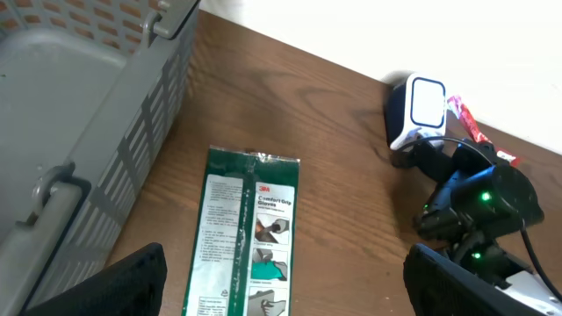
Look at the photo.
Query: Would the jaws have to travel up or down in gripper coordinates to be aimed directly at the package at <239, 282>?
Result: down
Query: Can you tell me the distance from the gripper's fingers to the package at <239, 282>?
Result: 317 mm
